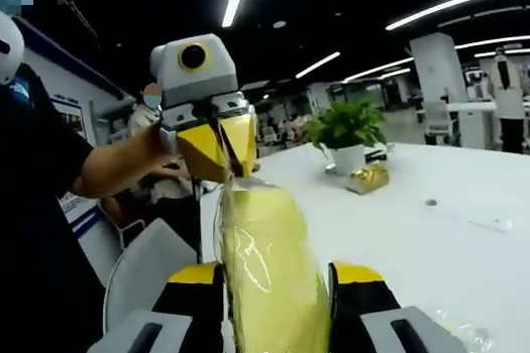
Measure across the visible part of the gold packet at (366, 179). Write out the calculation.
Real size: about 8.5 cm
Edges: (361, 167), (371, 191)
Apparent size = sqrt((371 - 361)^2 + (191 - 167)^2) = 26 px
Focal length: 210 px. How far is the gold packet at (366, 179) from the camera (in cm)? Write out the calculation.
Depth = focal length * real size / apparent size = 210 * 8.5 / 26 = 68.7 cm
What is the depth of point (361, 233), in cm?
46.4
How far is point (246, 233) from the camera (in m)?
0.084
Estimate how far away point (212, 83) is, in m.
0.176
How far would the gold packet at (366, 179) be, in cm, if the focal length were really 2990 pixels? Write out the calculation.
Depth = focal length * real size / apparent size = 2990 * 8.5 / 26 = 977.5 cm
